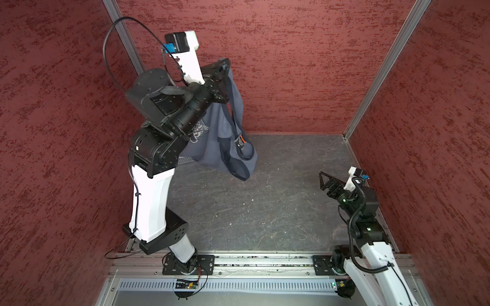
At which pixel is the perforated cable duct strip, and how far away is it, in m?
(125, 285), 0.708 m
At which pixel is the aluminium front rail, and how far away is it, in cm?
(120, 265), 75.5 cm
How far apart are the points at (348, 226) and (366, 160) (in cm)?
66.8
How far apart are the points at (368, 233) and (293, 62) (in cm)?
77.7
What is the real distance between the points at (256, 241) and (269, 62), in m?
0.84
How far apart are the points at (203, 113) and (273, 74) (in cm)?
68.0
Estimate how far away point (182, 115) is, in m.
0.35
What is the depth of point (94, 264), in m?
0.66
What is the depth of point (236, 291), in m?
0.70
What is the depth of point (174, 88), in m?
0.28
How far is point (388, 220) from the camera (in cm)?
91.4
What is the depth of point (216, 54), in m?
0.87
